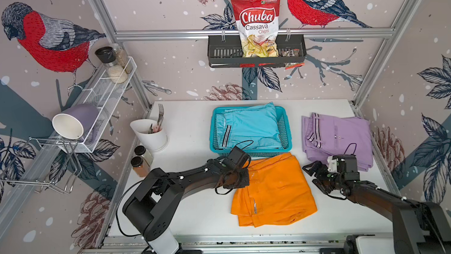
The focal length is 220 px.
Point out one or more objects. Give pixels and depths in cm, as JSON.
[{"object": "folded teal pants", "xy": [255, 126], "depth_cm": 103.1}, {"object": "white utensil holder cup", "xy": [157, 141], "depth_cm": 99.0}, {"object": "wire cup rack", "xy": [44, 164], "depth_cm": 59.5}, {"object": "red cassava chips bag", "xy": [256, 17], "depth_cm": 81.5}, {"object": "purple white cup", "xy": [74, 122], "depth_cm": 61.9}, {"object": "black lid spice jar", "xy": [106, 54], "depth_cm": 79.5}]
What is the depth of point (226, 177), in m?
0.664
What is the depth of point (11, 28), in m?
0.563
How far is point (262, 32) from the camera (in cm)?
85.2
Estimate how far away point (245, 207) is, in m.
0.851
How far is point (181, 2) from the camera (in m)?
0.881
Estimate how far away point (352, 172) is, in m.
0.727
